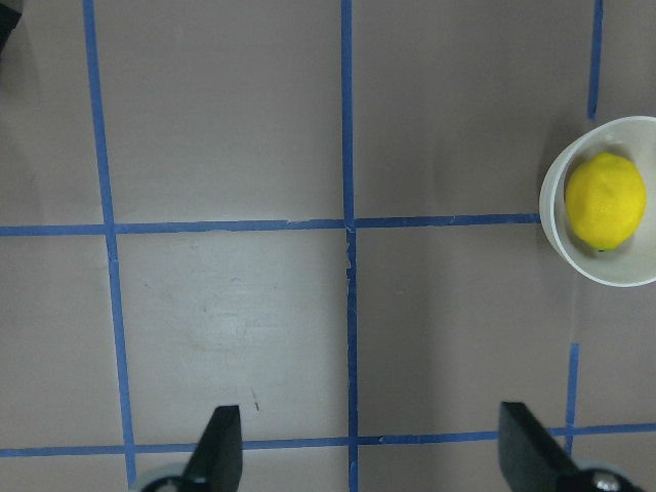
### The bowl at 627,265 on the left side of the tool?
No

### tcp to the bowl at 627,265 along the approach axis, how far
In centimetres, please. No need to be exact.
The approach-axis offset between the TCP and the bowl at 627,265 is 31 cm.

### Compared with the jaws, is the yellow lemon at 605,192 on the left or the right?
The yellow lemon at 605,192 is positioned to the gripper's right.

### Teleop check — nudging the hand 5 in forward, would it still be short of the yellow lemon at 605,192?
Yes

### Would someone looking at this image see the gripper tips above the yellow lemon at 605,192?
No.

